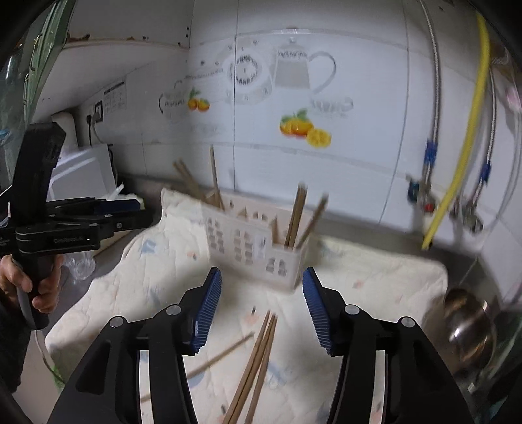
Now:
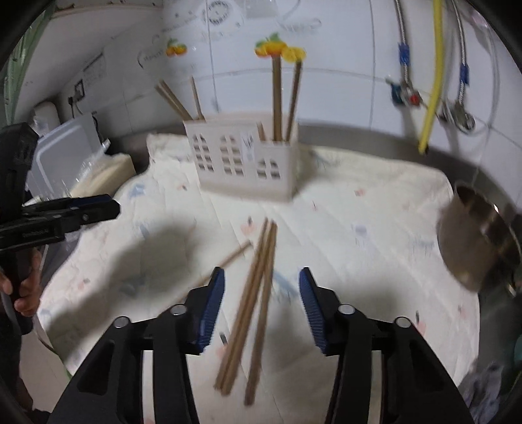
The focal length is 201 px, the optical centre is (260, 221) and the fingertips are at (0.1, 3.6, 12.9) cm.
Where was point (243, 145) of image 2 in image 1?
[256, 245]
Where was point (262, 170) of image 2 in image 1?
[271, 266]
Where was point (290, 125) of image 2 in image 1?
[304, 237]
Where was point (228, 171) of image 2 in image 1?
[238, 259]
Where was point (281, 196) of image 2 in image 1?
[284, 288]
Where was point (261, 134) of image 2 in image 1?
[274, 236]
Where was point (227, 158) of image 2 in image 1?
[239, 248]
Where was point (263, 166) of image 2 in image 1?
[271, 264]
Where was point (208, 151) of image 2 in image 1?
[221, 236]
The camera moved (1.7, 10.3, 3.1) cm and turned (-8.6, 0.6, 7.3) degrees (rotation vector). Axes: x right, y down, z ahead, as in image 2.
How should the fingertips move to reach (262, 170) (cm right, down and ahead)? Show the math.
Same point in image 1: (271, 266)
Lens distortion: small
With the camera's turn undone = (271, 266) rotated by (8.6, -0.6, -7.3) degrees = (272, 234)
Parallax in y = 234 - 170 = 64 px
Pixels from centre = 234 - 221 = 13 px
Depth = (focal length * move down - pixels from centre * move ahead) / parallax = (201 * 10.3 - 13 * 3.1) / 64 = (2070.3 - 40.3) / 64 = 2030 / 64 = 31.7 cm
Right of the camera: about 0.3 cm
Down from the camera: about -8.3 cm
Offset = (right, down, depth) - fingertips = (0.3, -8.3, 31.7) - (0.1, 3.6, 12.9) = (0.2, -11.9, 18.8) cm
Is that point where the fingertips would close? no
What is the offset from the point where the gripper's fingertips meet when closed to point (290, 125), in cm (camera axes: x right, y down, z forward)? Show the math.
Same point in image 1: (304, 237)
Lens distortion: too large to triangulate
Depth by eye: about 24.0 cm
Right of the camera: about 3.9 cm
Down from the camera: about -12.6 cm
Offset = (right, down, depth) - fingertips = (3.9, -12.6, 24.0) - (0.1, 3.6, 12.9) = (3.8, -16.2, 11.1) cm
Is that point where the fingertips would close? no
